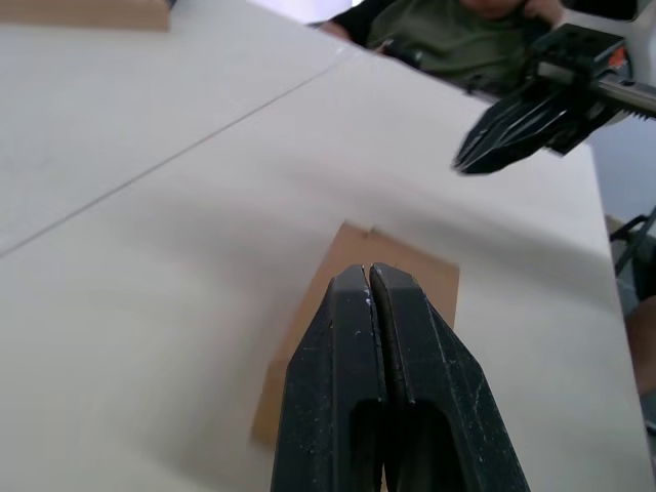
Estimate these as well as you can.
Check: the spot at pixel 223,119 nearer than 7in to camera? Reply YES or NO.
NO.
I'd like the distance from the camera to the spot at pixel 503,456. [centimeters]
5.3cm.
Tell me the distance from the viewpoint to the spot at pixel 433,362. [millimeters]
61mm.
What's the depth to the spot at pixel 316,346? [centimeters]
Around 6.6cm.
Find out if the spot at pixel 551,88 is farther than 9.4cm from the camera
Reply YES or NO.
YES.
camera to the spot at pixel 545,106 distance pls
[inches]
The camera is 7.7in from the spot at pixel 545,106.
